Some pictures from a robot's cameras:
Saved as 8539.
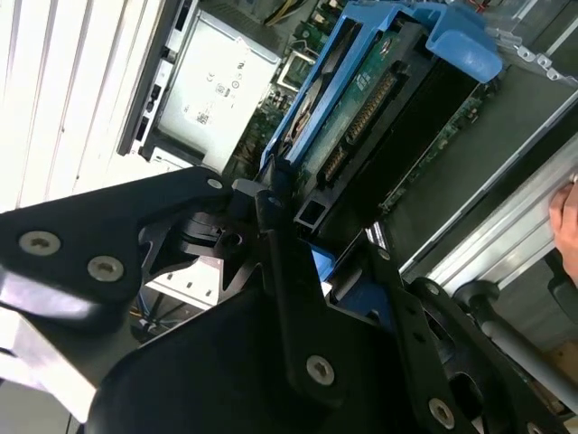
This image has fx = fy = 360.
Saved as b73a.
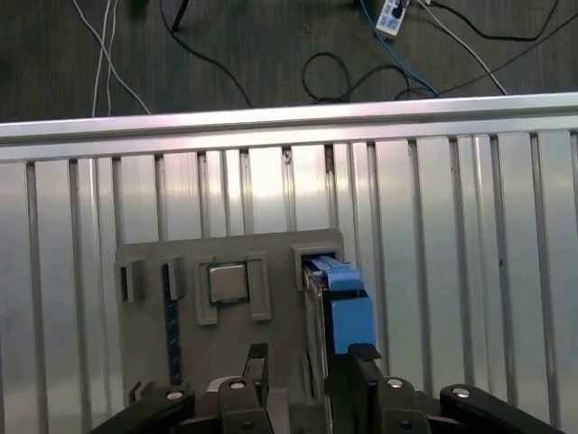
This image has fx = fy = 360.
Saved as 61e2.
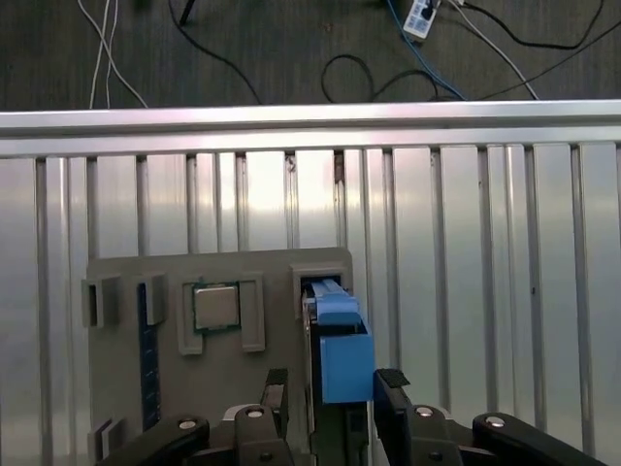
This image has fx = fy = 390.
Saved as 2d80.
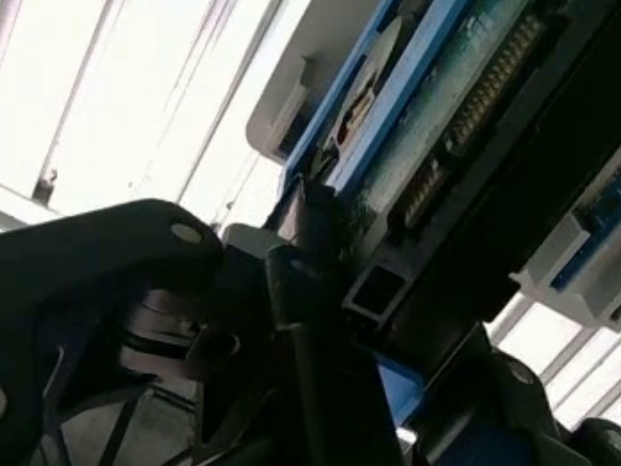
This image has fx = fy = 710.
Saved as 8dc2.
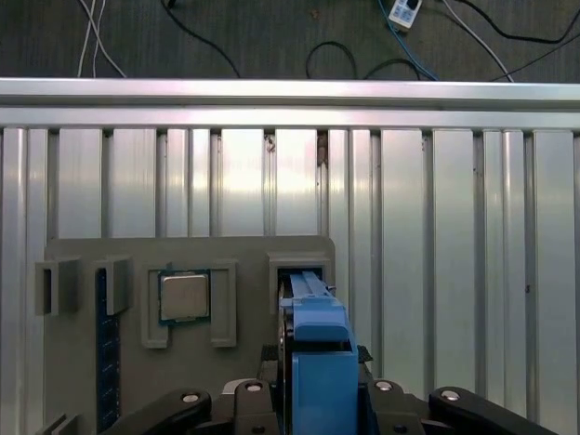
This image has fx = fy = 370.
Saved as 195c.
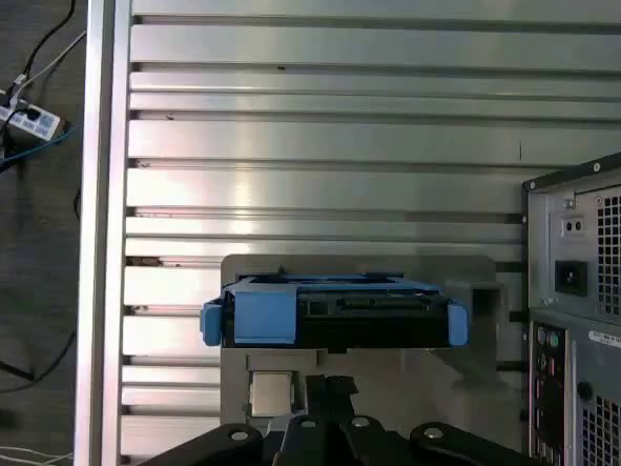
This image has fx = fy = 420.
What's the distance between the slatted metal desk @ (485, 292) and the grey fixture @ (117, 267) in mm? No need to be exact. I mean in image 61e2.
Estimated: 297 millimeters.

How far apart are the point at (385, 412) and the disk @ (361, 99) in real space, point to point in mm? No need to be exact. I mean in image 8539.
It comes to 87 millimeters.

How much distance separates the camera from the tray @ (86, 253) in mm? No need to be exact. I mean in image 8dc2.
Close to 260 millimeters.

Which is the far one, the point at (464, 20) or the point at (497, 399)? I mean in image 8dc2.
The point at (464, 20) sits farther back.

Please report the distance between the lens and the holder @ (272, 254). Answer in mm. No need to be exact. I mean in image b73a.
Approximately 324 millimeters.

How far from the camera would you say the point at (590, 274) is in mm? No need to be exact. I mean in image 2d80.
Approximately 344 millimeters.

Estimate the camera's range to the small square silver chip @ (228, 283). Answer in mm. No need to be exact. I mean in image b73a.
The depth is 315 millimeters.

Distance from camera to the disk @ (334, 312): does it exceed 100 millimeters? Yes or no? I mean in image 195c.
Yes

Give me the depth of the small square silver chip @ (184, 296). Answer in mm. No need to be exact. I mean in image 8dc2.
It's about 253 millimeters away.

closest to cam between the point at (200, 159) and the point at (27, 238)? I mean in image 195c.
The point at (200, 159) is the nearer one.

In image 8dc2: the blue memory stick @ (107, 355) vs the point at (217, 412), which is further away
The blue memory stick @ (107, 355) sits farther back.

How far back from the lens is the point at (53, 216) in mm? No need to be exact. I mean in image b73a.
That's 331 millimeters.

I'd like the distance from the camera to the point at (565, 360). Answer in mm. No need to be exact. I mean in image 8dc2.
About 280 millimeters.

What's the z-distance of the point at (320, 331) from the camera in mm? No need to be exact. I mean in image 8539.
About 73 millimeters from the camera.

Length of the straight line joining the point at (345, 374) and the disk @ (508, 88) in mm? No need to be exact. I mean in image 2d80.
Estimated: 47 millimeters.

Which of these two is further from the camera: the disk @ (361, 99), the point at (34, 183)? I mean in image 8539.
The point at (34, 183) is the farther one.

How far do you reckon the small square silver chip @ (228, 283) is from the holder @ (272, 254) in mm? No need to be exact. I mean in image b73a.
Approximately 47 millimeters.

